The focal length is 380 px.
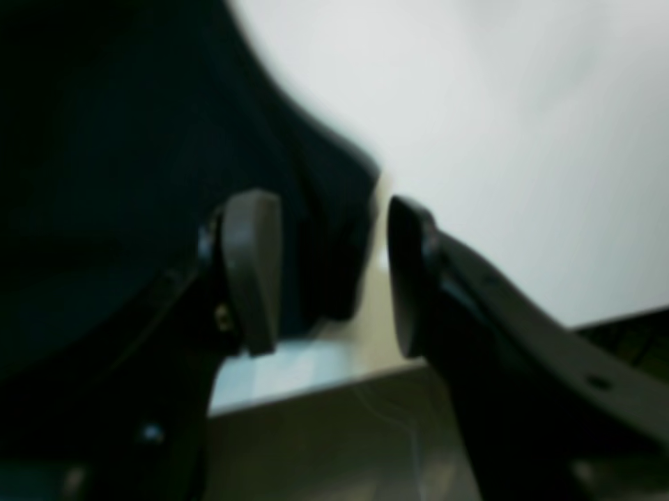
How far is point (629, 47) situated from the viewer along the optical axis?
0.538 feet

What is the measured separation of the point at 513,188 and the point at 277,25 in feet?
0.363

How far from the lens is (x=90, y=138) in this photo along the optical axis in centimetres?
13.0

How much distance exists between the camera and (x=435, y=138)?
0.490 feet

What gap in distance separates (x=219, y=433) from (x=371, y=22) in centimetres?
16.0

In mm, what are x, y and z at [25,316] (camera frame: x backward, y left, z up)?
(-129, 105, -23)

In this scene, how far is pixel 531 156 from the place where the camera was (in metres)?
0.157

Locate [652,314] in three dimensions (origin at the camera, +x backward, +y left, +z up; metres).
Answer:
(-0.169, -0.142, -0.028)

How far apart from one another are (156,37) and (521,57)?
14.0cm

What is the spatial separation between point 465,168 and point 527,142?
3.0 cm

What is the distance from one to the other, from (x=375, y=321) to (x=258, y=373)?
0.154 ft

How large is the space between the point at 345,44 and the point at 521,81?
2.90 inches

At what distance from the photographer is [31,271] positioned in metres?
0.130

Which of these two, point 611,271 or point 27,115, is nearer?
point 27,115

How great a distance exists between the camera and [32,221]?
0.128 meters

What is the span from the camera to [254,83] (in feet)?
0.449

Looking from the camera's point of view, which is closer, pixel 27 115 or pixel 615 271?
pixel 27 115

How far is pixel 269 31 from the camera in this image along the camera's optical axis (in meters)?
0.138

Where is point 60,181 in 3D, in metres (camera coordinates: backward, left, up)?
(-0.129, 0.093, 0.023)

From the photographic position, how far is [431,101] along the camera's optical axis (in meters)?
0.148

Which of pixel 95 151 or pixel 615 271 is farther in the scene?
pixel 615 271
